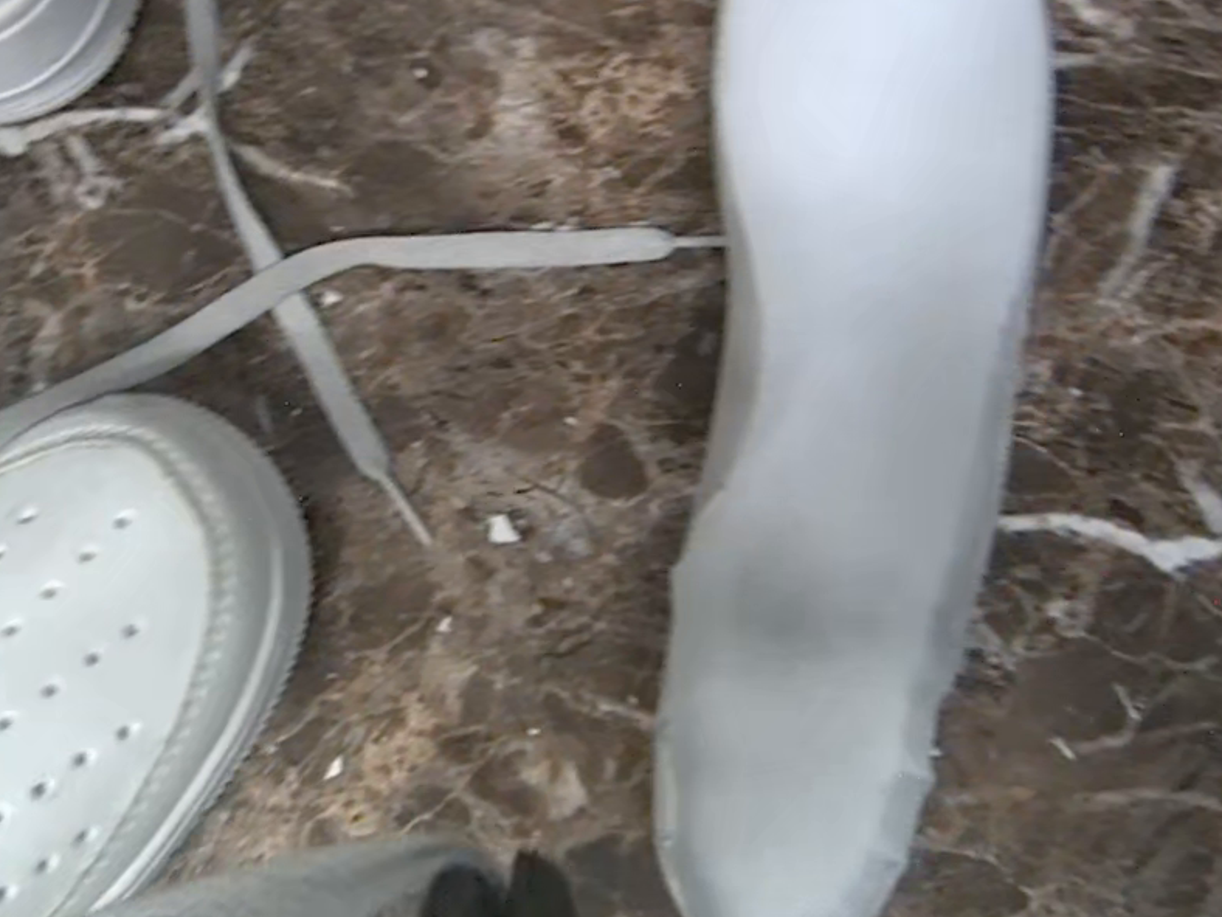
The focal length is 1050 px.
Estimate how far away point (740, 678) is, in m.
0.207
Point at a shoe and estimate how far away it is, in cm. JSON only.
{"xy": [878, 98], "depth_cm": 24.5}
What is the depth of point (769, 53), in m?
0.254
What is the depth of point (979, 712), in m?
0.237
